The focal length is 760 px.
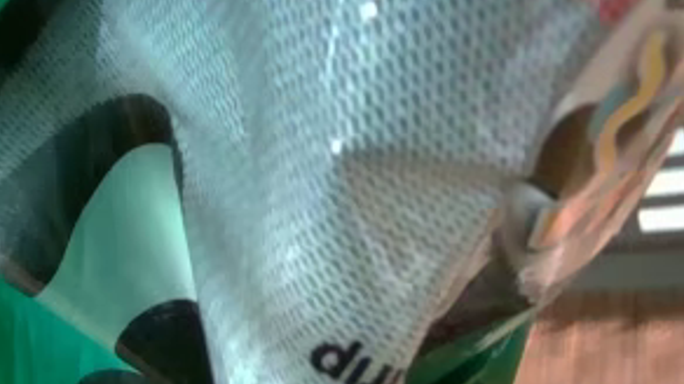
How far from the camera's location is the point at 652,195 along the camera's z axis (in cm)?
38.4

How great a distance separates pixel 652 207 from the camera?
0.390m

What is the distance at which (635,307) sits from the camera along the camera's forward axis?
1.386 feet

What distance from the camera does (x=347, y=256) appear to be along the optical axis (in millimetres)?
63
